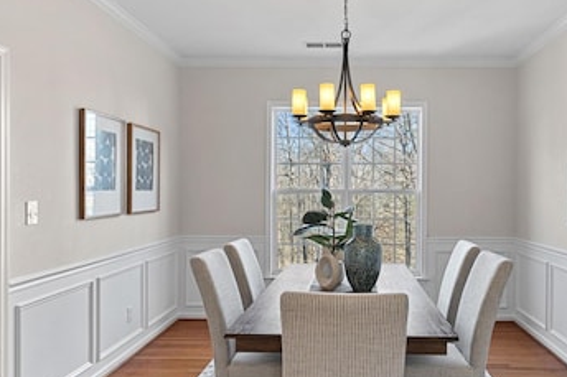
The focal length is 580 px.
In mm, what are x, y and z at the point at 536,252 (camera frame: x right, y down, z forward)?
(2227, 564, 4954)

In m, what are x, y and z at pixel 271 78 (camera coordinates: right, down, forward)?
(-0.11, -1.09, 5.82)

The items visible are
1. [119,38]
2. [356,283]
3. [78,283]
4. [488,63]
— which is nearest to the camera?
[356,283]

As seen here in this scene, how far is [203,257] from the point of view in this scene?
284 cm

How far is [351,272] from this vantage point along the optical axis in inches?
118

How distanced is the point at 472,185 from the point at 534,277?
110 cm

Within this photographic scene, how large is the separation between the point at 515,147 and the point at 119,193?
369cm

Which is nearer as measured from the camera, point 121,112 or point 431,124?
point 121,112

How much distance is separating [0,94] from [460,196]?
4128 millimetres

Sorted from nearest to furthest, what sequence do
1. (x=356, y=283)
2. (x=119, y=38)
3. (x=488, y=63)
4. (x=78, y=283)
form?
(x=356, y=283) < (x=78, y=283) < (x=119, y=38) < (x=488, y=63)

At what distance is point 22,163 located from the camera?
3176 mm

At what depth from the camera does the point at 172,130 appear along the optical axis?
5.72m

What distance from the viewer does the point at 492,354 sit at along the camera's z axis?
446 cm

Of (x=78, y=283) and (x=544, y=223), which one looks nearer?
(x=78, y=283)

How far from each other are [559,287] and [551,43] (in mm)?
1969

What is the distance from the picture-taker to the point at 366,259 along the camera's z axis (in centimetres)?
297

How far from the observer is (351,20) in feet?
14.5

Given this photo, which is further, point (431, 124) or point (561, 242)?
point (431, 124)

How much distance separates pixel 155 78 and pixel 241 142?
1.05 metres

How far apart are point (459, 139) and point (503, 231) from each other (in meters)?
1.01

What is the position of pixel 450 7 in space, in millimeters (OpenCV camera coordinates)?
(1183, -1276, 4048)

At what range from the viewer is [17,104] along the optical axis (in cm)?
313

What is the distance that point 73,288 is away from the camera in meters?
3.72
